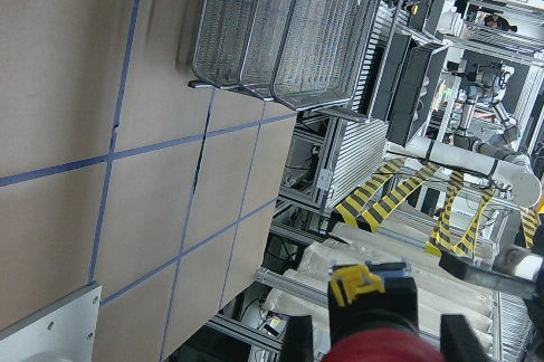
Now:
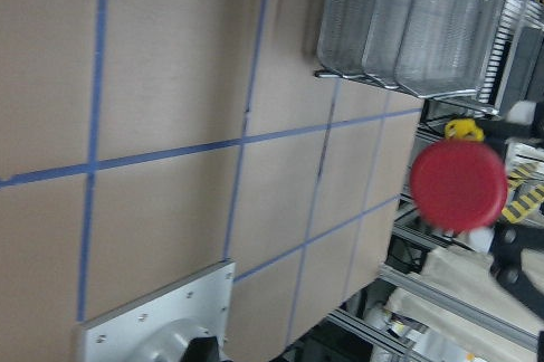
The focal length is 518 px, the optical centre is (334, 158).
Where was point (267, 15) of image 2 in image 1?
[138, 26]
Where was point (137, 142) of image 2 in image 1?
out of view
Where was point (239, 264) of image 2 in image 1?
[107, 285]
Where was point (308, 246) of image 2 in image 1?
[183, 258]
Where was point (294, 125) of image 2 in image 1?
[167, 137]
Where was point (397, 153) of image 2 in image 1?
[274, 158]
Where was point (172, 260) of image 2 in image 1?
[30, 290]
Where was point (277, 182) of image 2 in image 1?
[149, 197]
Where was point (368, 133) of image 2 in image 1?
[245, 140]
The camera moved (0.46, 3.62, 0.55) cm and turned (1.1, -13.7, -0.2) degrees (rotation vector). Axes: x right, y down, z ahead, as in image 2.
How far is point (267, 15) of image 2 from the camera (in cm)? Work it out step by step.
Match in image 1: (138, 26)
Lens distortion: small
Without the rotation = (138, 26) rotated by (-1.1, 13.7, 0.2) degrees = (271, 43)
Disparity in y = 43 - 15 = 28 px
Pixels from centre = 43 - 158 = -115 px
Depth = (focal length * move down - pixels from centre * move ahead) / disparity = (518 * 3.62 - (-115) * 0.55) / 28 = (1875.16 - (-63.25)) / 28 = 1938.41 / 28 = 69.2 cm
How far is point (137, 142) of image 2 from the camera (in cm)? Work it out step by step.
Match in image 1: out of view, so can't triangulate
Depth by eye ~ 57.5 cm
